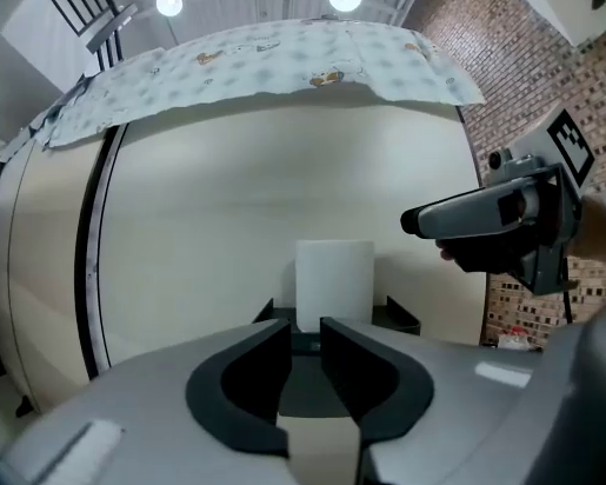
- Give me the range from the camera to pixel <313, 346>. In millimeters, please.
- 155 millimeters
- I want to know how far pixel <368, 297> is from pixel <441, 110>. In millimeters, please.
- 434 millimeters
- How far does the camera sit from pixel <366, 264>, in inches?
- 7.2 inches
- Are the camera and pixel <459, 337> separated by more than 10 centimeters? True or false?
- true
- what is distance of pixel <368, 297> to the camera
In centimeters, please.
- 18.3 centimeters
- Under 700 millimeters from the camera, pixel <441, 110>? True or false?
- true
